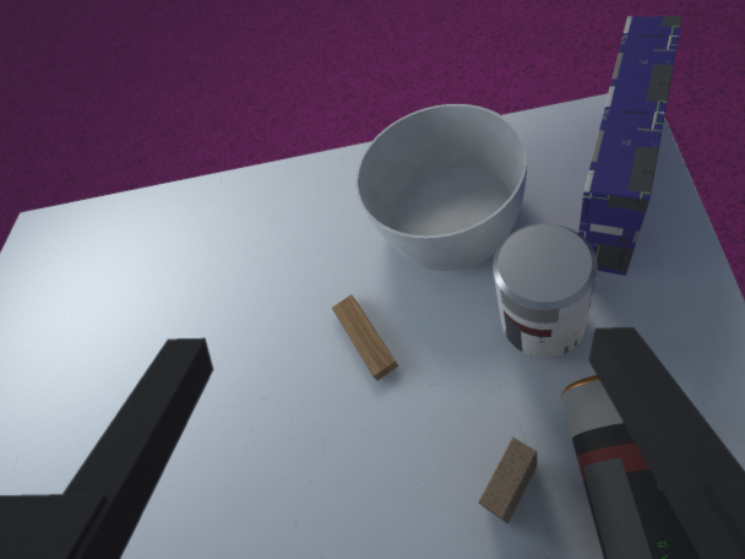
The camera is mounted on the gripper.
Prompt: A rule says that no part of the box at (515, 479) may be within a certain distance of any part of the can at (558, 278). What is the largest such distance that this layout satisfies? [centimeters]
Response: 8.3 centimeters

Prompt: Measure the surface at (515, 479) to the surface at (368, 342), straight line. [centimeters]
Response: 18.9 centimeters

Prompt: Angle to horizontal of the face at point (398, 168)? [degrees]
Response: 78 degrees

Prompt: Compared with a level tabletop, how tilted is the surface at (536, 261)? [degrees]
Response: 0 degrees

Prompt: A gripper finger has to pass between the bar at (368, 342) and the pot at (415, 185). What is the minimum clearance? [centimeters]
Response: 6.5 centimeters

